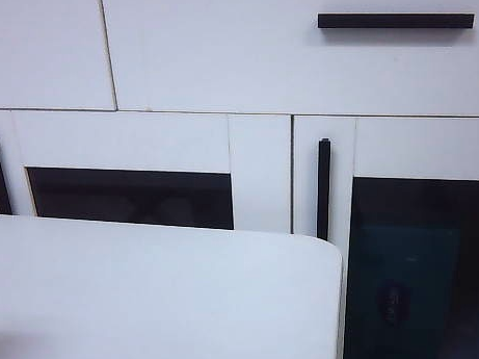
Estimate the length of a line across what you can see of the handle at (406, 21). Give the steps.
True span ≈ 14.8 cm
Opposite edges: (318, 21), (473, 21)
Span in pixels = 473 - 318 = 155 px
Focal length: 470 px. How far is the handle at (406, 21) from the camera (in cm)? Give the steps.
Depth = focal length · true span / span in pixels = 470 · 14.8 / 155 = 44.9 cm
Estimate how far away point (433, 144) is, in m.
0.518
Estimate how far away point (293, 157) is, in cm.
54.3
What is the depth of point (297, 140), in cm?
53.4
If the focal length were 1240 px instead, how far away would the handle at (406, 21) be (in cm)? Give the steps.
Depth = focal length · true span / span in pixels = 1240 · 14.8 / 155 = 118.4 cm
